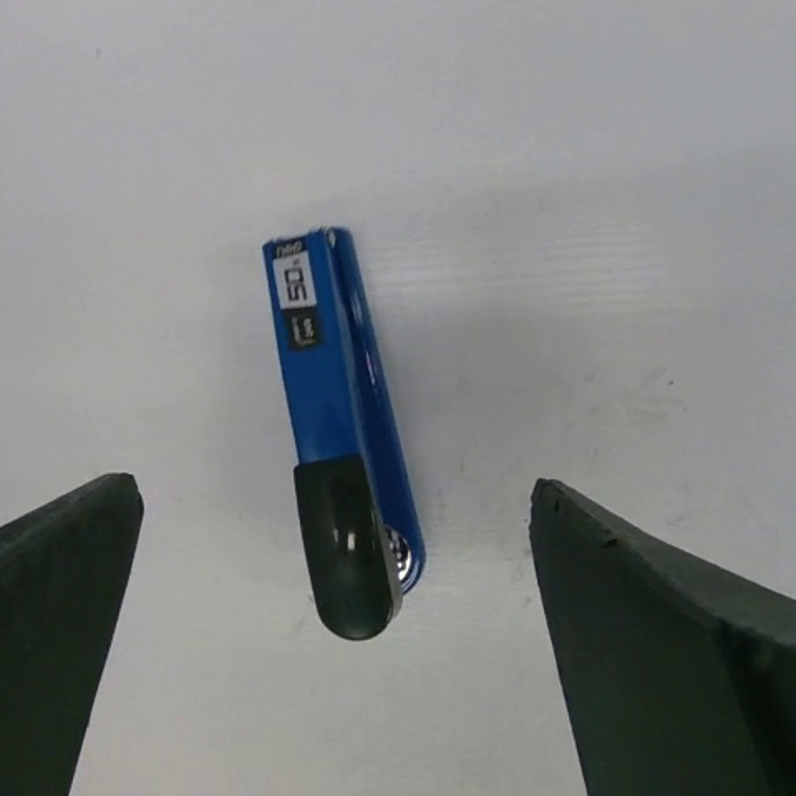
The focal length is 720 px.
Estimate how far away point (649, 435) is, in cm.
27.8
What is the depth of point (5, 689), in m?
0.092
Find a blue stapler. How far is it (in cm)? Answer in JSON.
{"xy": [364, 551], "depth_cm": 24.5}
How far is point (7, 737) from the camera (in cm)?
9.2
